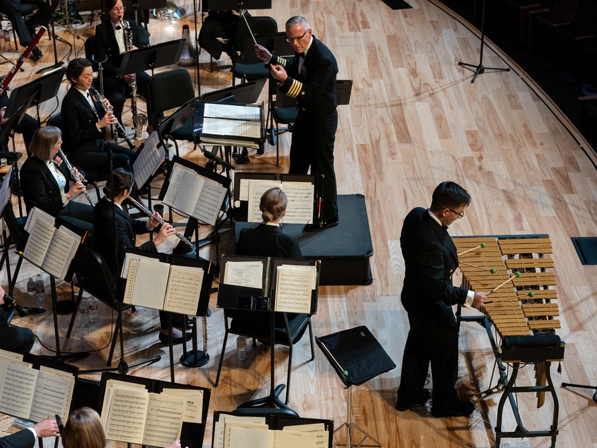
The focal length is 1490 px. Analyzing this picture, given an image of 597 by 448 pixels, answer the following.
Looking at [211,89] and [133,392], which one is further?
[211,89]

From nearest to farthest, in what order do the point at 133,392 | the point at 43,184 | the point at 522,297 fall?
the point at 133,392, the point at 522,297, the point at 43,184

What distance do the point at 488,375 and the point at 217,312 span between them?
2164 mm

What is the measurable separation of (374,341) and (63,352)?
2.50 meters

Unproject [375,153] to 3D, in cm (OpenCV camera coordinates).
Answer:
(74, -67, 1419)

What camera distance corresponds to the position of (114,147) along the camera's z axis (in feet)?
42.1

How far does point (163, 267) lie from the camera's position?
26.9 feet

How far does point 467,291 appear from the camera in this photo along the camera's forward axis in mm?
8322

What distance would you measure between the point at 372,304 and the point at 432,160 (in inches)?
132

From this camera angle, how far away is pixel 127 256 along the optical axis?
8296 millimetres

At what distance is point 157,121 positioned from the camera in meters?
13.4

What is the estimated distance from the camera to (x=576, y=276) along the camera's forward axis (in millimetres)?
11169

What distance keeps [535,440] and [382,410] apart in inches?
38.4

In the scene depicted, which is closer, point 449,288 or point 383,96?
point 449,288

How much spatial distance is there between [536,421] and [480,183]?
4532mm

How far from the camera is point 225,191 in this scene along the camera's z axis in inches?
380

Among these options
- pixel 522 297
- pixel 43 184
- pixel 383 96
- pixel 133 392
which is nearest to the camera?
pixel 133 392

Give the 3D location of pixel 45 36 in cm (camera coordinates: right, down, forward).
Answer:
(-322, -239, 1892)

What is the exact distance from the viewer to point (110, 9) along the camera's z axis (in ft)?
47.3

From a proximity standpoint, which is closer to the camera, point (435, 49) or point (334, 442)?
point (334, 442)

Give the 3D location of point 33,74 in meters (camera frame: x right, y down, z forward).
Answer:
(-3.05, -1.73, 17.10)

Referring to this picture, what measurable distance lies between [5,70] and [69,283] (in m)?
6.35

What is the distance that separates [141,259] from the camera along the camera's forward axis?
8.25 m
